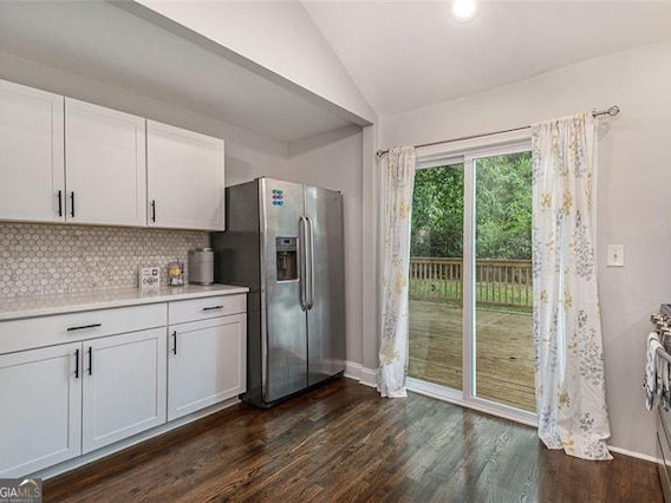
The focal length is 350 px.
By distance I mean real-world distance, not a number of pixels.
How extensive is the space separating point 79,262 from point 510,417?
3.27 metres

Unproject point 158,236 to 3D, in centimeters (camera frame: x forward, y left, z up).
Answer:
(298, 145, 12)

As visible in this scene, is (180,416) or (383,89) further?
(383,89)

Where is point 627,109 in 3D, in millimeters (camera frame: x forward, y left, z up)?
(2083, -1766, 858)

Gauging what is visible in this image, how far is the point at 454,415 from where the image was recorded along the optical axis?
8.68 ft

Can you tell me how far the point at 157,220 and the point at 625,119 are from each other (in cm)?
315

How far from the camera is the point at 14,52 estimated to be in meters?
2.27

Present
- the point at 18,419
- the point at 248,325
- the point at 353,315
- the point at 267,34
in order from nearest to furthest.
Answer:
the point at 18,419
the point at 267,34
the point at 248,325
the point at 353,315

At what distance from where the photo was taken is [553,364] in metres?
2.25

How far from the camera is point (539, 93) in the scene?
2411mm

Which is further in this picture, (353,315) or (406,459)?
(353,315)

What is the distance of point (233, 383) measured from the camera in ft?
9.19

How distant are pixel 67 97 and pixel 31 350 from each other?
161 cm

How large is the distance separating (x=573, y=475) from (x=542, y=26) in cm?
264

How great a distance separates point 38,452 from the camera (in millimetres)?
1882

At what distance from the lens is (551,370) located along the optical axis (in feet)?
7.41

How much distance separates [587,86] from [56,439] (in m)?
3.73

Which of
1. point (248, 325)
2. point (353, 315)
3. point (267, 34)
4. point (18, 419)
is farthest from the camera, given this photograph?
point (353, 315)

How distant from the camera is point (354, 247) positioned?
3488 mm

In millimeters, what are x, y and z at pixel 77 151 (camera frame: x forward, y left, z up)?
(2245, 1591, 617)

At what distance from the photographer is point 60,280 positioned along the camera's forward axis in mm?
2449

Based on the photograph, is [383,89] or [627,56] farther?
[383,89]

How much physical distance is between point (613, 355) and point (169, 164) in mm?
3272
